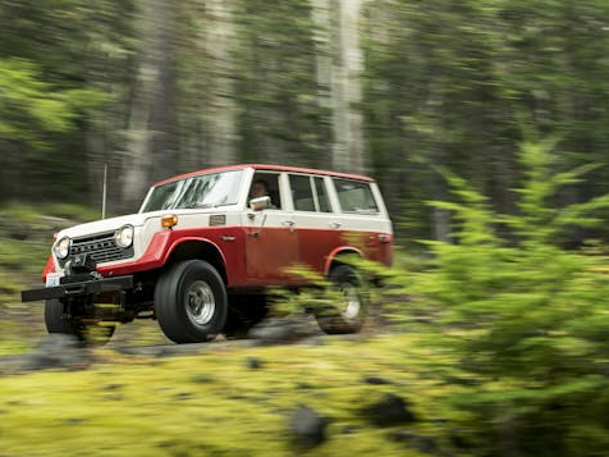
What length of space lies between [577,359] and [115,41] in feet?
68.6

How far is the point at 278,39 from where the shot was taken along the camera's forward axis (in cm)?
2729

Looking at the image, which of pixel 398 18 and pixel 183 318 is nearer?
pixel 183 318

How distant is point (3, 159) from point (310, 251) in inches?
758

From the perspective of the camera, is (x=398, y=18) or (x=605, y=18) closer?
(x=605, y=18)

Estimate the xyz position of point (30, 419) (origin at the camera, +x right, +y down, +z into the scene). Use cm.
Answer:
(-139, 96, 446)

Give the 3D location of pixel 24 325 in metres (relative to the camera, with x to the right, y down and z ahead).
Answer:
(-3.70, 1.29, 11.68)

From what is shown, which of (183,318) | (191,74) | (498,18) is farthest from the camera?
(191,74)

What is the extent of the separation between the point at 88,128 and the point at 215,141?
13.3 ft

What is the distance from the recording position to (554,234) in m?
5.18

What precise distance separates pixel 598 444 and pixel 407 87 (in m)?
19.8

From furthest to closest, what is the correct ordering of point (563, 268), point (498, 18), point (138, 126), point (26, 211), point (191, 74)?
1. point (191, 74)
2. point (498, 18)
3. point (26, 211)
4. point (138, 126)
5. point (563, 268)

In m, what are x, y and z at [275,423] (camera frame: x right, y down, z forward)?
(-0.16, 1.05, 4.81)

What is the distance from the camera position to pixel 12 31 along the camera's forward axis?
21.0m

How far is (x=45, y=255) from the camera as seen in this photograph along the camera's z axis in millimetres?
15207

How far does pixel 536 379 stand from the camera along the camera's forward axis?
4.90 meters

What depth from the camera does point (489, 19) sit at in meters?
21.9

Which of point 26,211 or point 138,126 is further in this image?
point 26,211

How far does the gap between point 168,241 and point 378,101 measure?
56.8ft

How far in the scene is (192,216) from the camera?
8.46 meters

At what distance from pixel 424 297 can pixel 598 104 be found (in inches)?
676

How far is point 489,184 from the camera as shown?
25243mm

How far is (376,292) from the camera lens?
5.85m
